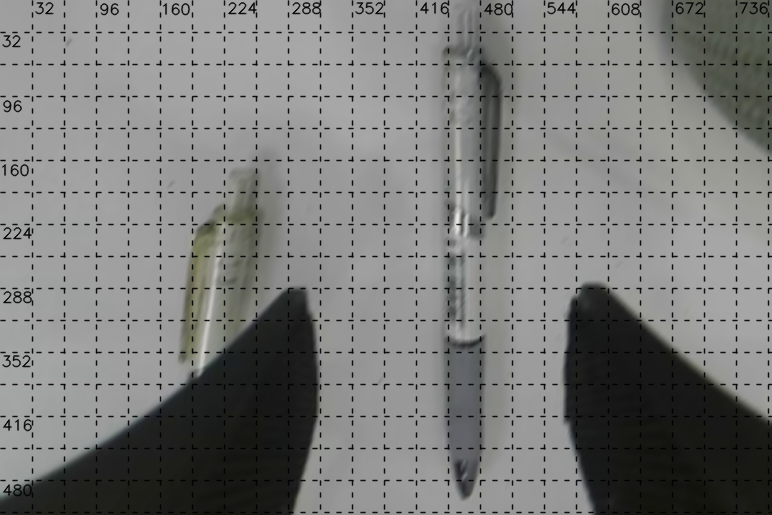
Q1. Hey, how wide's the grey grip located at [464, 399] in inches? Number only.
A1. 0.4

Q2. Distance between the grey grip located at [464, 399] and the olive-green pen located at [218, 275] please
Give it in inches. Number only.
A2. 3.1

